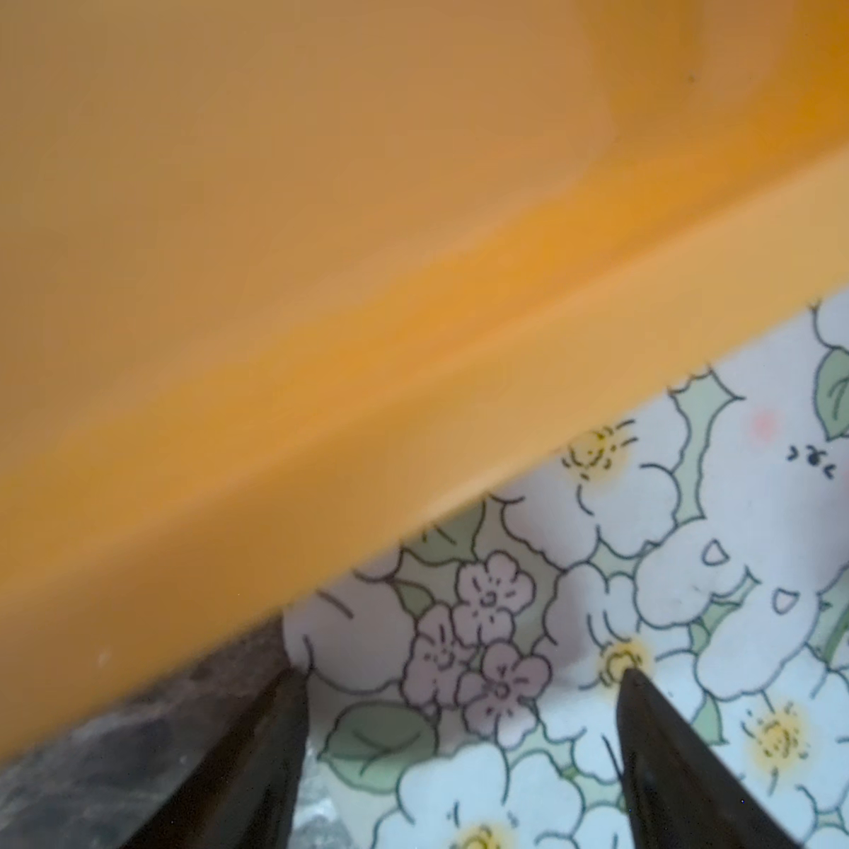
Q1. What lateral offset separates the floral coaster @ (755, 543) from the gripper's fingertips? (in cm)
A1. Looks like 7 centimetres to the right.

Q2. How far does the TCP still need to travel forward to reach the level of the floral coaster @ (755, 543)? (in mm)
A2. It's 26 millimetres.

